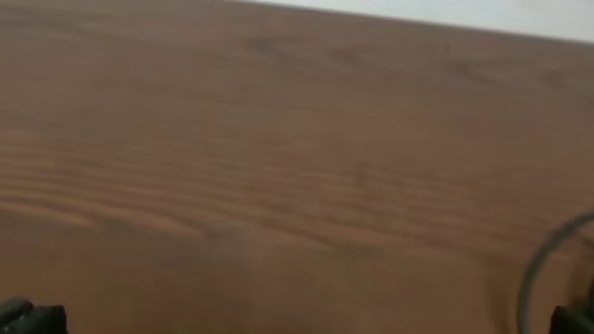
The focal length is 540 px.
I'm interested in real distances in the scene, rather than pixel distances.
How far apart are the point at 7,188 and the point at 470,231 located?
293 mm

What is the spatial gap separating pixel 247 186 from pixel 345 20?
0.965ft

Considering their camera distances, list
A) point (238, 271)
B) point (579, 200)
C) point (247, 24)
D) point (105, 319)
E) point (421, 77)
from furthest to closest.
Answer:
point (247, 24), point (421, 77), point (579, 200), point (238, 271), point (105, 319)

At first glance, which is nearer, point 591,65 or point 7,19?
point 7,19

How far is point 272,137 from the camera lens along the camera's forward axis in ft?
1.337

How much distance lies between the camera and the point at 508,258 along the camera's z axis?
33.1 centimetres

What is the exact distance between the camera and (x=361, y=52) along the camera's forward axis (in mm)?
526

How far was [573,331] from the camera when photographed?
0.088m

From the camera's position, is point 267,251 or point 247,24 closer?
point 267,251

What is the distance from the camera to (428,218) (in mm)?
352

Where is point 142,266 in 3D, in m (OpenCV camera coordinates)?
(-0.085, 0.055, 0.303)

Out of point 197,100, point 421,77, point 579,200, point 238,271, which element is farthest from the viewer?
point 421,77

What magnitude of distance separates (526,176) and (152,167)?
269 mm

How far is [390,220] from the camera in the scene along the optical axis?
1.141 feet

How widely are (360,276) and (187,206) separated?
115 millimetres

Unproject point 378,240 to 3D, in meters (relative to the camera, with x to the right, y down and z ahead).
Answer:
(0.050, 0.045, 0.334)

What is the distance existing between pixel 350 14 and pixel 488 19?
157 mm

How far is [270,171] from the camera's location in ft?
1.228

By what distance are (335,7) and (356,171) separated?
27.9 centimetres

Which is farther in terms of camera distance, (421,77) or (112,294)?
(421,77)

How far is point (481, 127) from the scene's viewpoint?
1.456 feet

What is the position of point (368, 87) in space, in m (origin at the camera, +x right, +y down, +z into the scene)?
(0.064, -0.071, 0.476)

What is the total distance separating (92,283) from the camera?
0.957 feet
